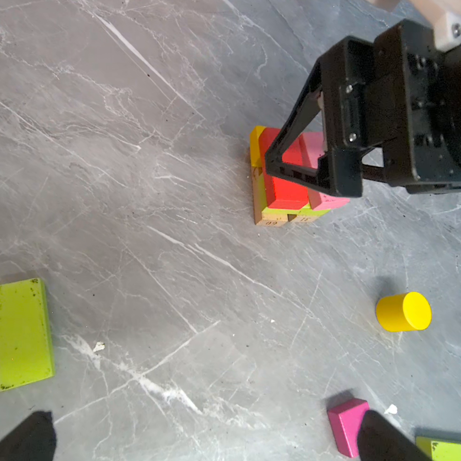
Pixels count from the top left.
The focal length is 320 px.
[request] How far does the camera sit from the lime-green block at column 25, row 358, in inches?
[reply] roughly 7.7in
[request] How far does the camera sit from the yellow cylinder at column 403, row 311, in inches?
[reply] roughly 10.4in
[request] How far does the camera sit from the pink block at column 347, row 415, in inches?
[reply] roughly 9.6in
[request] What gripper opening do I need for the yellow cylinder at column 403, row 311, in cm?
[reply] roughly 3.0cm
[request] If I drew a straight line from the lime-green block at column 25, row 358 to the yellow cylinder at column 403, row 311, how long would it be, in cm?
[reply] roughly 28.6cm
